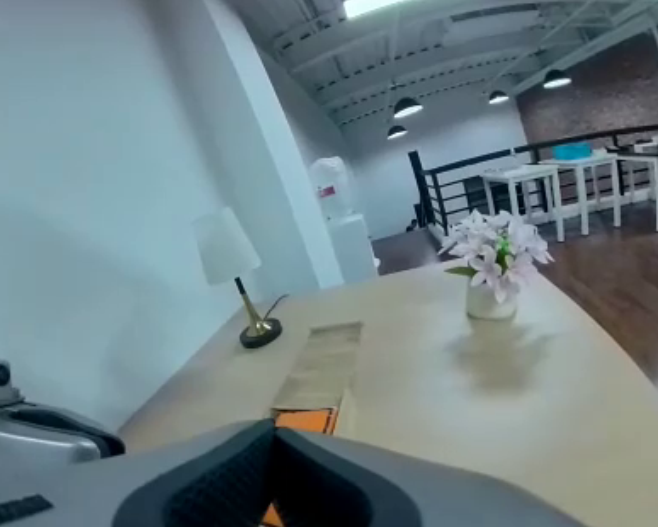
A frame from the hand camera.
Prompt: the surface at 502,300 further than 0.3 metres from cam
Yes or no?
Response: Yes.

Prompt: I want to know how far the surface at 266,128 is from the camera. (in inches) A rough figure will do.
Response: It's 45 inches away.

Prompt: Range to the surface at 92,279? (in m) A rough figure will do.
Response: That's 0.47 metres.

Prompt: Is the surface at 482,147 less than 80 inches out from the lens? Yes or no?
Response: No.

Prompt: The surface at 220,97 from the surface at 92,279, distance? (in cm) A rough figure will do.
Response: I'd say 102 centimetres.

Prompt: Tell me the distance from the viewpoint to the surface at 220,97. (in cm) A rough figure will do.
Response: Somewhere near 105 centimetres.

